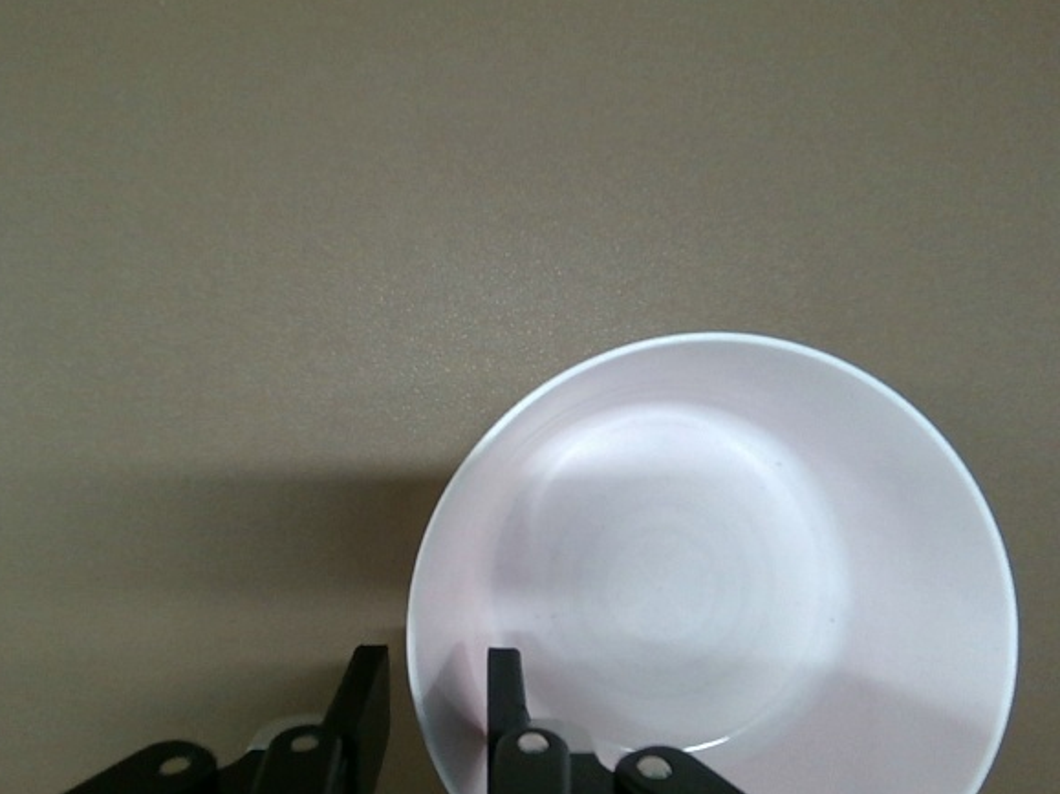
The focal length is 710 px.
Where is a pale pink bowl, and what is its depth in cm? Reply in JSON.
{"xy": [713, 595], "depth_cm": 17.6}
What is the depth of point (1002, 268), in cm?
17.7
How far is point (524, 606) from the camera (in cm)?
17.6
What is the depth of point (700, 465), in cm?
17.5
